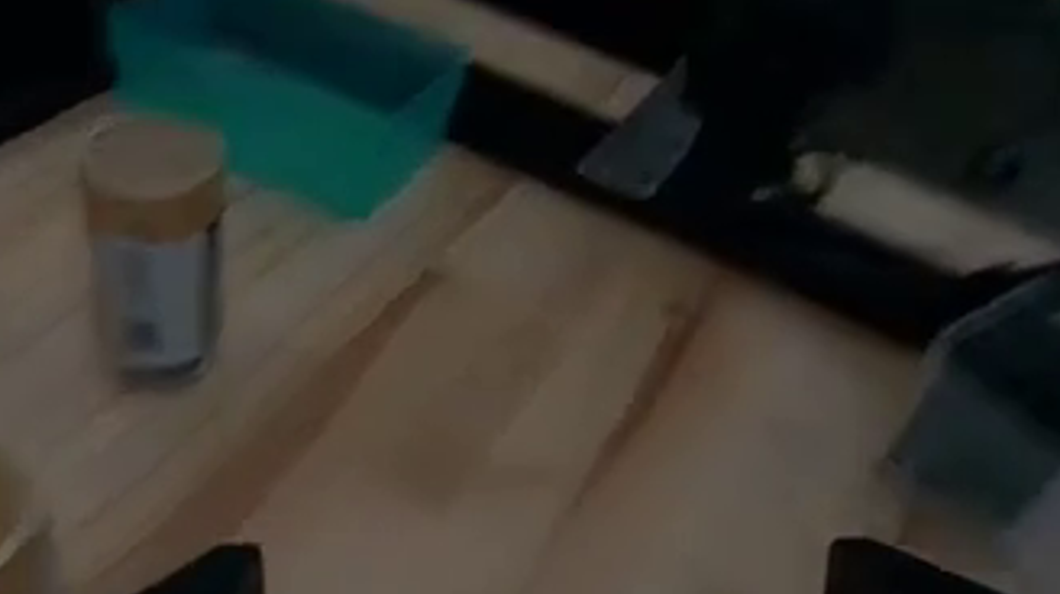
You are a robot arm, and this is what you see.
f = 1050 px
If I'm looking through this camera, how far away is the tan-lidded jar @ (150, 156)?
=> Around 43.1 cm.
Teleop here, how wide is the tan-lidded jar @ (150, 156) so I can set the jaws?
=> Somewhere near 5.1 cm.
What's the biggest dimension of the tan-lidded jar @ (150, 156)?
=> Roughly 11.6 cm at its longest.
